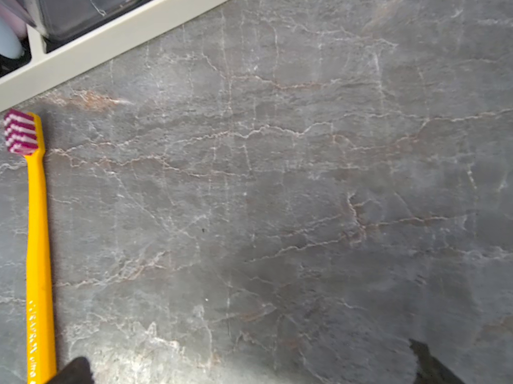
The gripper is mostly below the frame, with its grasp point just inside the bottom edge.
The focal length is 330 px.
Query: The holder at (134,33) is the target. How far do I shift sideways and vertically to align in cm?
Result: 6.5 centimeters to the left / 8.0 centimeters up.
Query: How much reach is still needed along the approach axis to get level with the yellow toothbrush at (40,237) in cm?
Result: 8.3 centimeters.
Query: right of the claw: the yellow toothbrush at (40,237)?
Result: Nope.
